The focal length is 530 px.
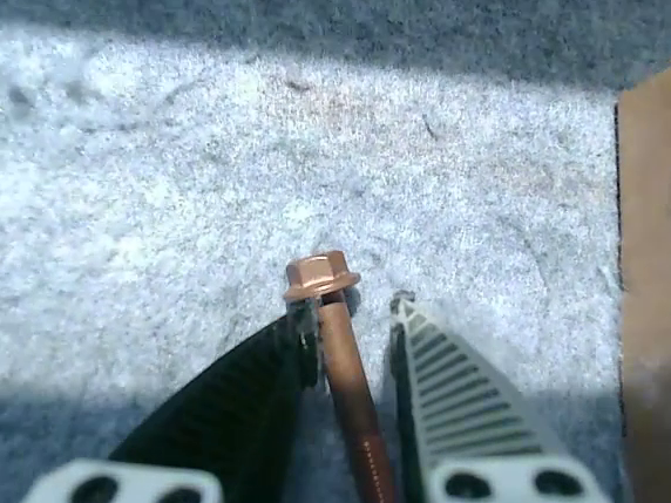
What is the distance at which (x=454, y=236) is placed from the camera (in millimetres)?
158

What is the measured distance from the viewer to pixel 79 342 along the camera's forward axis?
0.411ft

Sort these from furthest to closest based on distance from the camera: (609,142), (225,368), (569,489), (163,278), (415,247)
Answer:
(609,142), (415,247), (163,278), (225,368), (569,489)

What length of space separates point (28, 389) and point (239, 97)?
90 mm

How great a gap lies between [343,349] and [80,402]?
0.062 meters

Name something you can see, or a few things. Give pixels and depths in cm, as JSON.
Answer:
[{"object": "copper bolt", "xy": [339, 360], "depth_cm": 12.9}, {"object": "cardboard box", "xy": [662, 313], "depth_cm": 15.3}]

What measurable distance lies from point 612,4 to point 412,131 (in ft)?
0.331

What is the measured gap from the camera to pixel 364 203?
0.152 meters

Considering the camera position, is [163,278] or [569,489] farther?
[163,278]

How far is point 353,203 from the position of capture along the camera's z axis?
0.151 m

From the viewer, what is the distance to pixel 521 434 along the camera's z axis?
3.29 inches

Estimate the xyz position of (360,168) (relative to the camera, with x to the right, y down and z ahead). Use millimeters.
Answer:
(7, -24, 153)

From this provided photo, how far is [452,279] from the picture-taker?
0.510 feet

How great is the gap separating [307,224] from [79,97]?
6.7 cm

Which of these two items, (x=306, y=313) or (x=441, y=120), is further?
(x=441, y=120)

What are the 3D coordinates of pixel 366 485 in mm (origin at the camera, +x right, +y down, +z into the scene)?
(8, 57, 131)

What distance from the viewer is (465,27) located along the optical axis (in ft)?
0.568

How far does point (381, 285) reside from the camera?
0.149 metres
